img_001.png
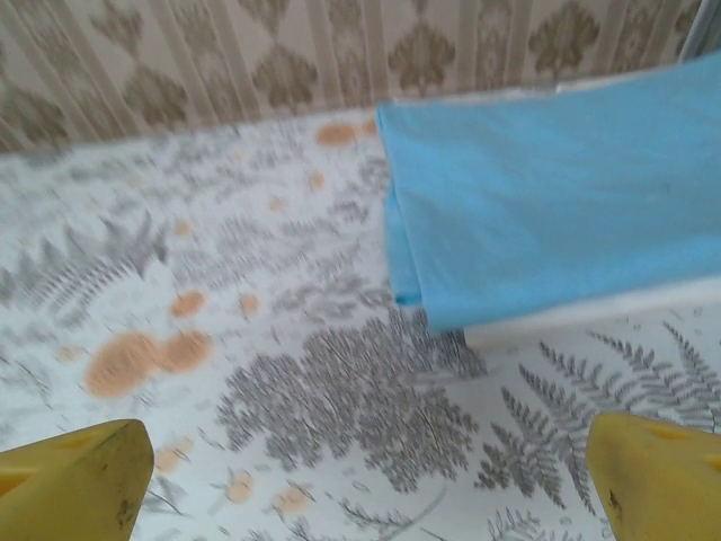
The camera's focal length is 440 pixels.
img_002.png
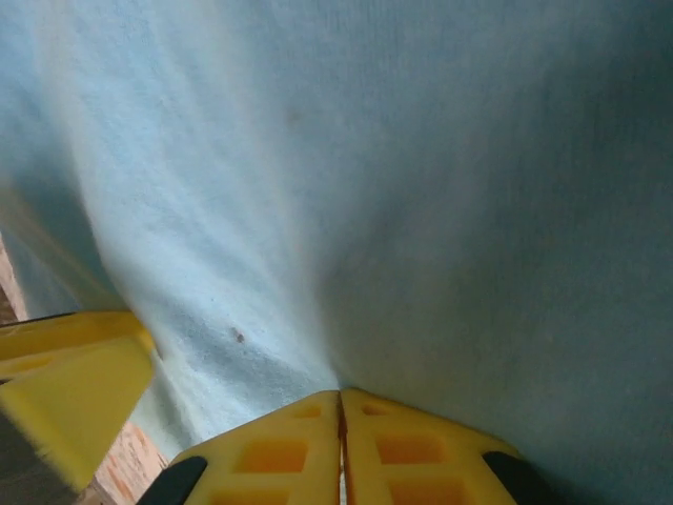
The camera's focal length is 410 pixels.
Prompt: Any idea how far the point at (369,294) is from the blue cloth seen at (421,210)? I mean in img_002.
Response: 0.8 in

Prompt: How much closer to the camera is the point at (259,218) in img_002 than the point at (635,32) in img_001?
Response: 13.3 in

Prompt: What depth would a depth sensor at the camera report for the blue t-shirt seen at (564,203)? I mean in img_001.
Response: 10.6 in

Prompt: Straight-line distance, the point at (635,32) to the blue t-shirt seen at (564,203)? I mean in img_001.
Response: 11.4 in

